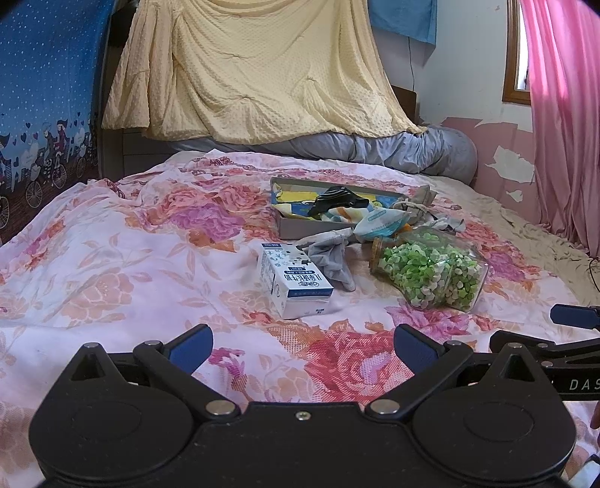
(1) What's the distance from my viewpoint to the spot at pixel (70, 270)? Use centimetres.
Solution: 19.6 centimetres, roughly.
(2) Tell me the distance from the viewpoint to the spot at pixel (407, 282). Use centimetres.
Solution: It's roughly 35.4 centimetres from the lens.
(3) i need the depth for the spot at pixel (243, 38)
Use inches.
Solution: The depth is 45.3 inches.
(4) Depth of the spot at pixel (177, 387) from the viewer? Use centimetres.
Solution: It's about 6.5 centimetres away.
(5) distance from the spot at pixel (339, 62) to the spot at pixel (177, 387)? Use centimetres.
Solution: roughly 167.1 centimetres
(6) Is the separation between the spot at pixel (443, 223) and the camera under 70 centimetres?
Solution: yes
